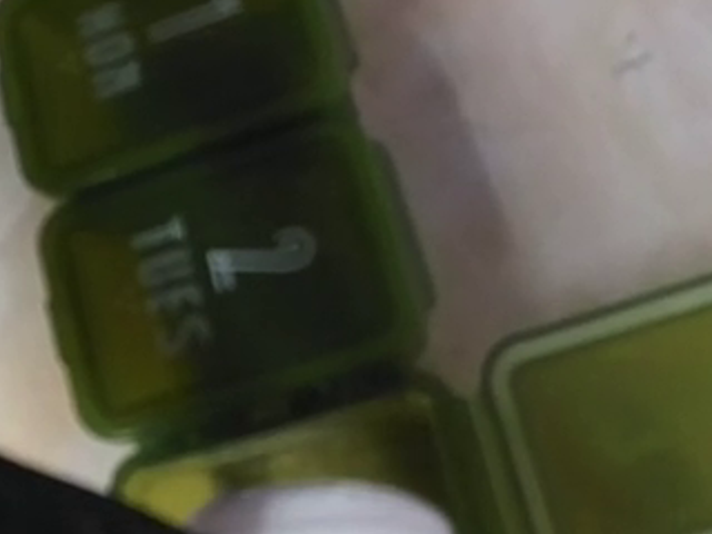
### What distance separates the spot at pixel (670, 147) from the camera in centimeters? Answer in a sentence.
Seen from the camera, the spot at pixel (670, 147) lies at a depth of 14.3 cm.

### Give me the depth of the spot at pixel (428, 397). Report lengths in centimeters. Answer in a sentence.
The distance between the camera and the spot at pixel (428, 397) comes out to 12.0 cm.

### please estimate depth for the spot at pixel (457, 58)
Report lengths in centimeters. Answer in a sentence.
The camera is separated from the spot at pixel (457, 58) by 14.9 cm.

### Tell me how far it is between the spot at pixel (670, 147) and the spot at pixel (653, 130). Report lengths in centimeters. Answer in a sentence.
The spot at pixel (653, 130) lies at a distance from the spot at pixel (670, 147) of about 0.3 cm.

### Depth of the spot at pixel (526, 45) from the viewer in centimeters? Answer in a sentence.
The photo places the spot at pixel (526, 45) at a depth of 14.8 cm.

